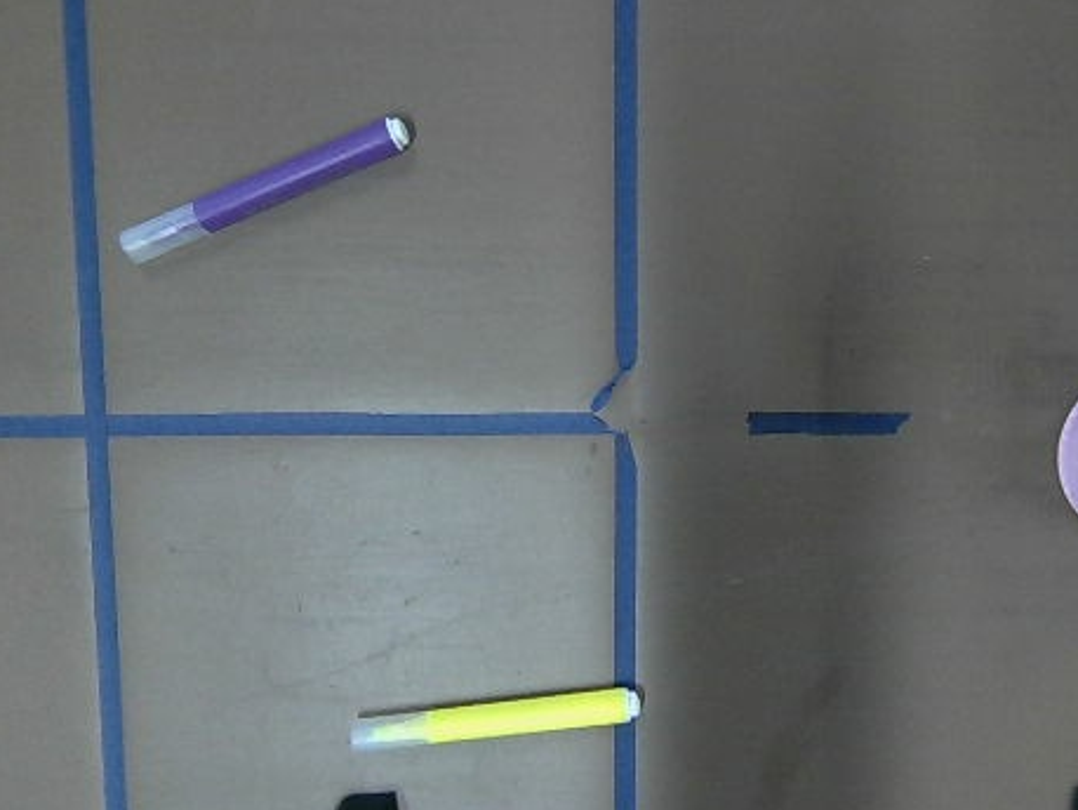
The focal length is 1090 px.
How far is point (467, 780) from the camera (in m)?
0.512
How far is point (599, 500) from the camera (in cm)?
50.0
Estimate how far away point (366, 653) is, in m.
0.504
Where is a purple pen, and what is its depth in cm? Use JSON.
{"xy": [380, 140], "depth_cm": 47.1}
